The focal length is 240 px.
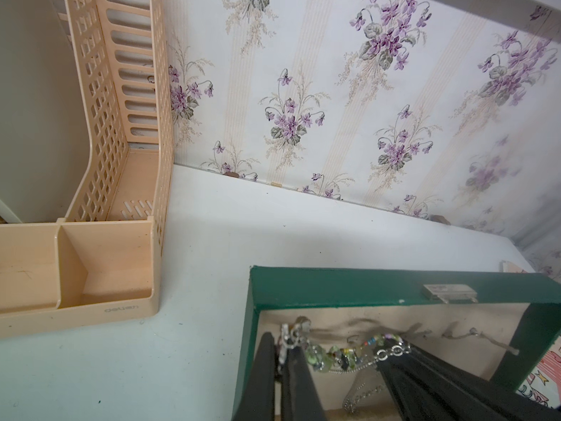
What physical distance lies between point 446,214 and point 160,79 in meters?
0.669

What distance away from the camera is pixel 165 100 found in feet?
1.263

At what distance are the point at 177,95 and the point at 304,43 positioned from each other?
24.1 centimetres

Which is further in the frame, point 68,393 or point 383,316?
point 68,393

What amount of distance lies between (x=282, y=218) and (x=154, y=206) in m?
0.228

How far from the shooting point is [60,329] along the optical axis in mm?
254

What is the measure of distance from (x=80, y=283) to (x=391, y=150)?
546mm

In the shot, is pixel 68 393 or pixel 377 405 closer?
pixel 377 405

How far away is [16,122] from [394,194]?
624 millimetres

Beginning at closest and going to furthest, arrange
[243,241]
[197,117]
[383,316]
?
[383,316], [243,241], [197,117]

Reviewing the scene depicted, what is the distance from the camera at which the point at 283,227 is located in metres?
0.439

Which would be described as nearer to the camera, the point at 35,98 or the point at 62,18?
the point at 35,98

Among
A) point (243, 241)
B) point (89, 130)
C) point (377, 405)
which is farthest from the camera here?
point (243, 241)

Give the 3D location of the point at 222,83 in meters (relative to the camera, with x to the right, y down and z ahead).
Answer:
(-0.104, -0.212, 0.424)

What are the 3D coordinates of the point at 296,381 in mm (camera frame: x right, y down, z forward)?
(5, 46, 69)

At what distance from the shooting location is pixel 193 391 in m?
0.253

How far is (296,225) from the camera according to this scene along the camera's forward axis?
451 millimetres

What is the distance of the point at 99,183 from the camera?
0.331 meters

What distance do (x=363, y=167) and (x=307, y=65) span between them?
0.228m

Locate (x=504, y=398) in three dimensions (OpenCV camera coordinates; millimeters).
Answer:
(111, 86, 119)

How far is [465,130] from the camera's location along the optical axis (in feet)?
1.537

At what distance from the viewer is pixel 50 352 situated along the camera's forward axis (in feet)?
0.805

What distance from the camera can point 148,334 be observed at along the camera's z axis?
276mm
